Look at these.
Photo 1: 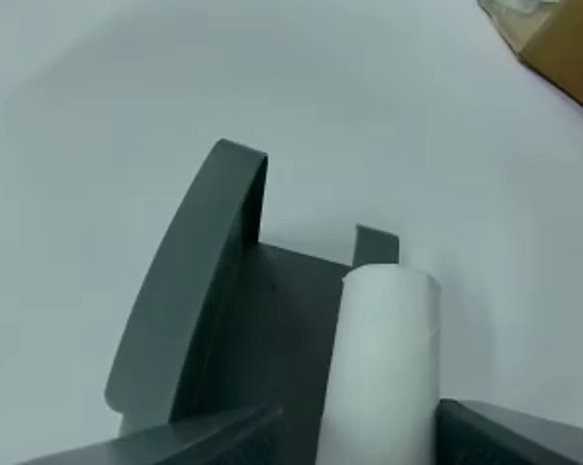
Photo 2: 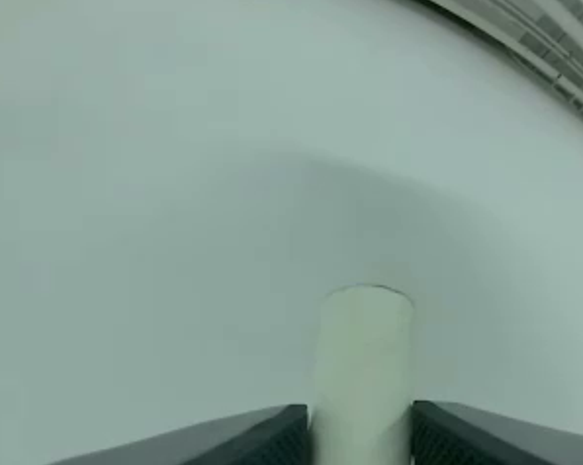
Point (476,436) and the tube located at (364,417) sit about 0.05 metres from each other.
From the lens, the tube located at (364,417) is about 0.10 metres away.
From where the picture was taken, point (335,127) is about 0.33 metres away.
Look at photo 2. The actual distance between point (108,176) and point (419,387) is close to 0.31 metres.
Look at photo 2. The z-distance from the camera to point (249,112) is 0.31 metres.
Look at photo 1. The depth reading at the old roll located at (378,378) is 0.09 metres.
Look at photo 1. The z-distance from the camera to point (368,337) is 0.09 metres.
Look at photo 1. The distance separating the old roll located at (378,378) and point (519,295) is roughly 0.21 metres.
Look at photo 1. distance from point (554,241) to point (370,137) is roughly 0.25 metres
